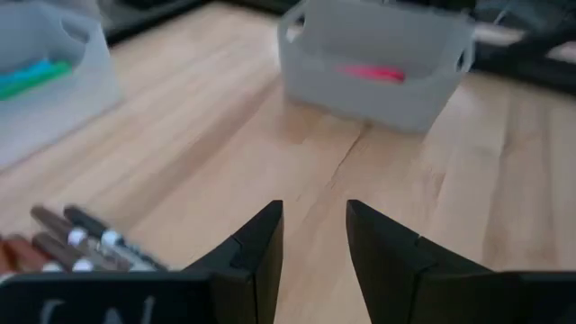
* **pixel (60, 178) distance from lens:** 26 centimetres.
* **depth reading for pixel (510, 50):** 39 centimetres.
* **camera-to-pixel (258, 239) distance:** 7 centimetres.
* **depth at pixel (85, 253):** 21 centimetres.
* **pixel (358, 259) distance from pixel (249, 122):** 26 centimetres.
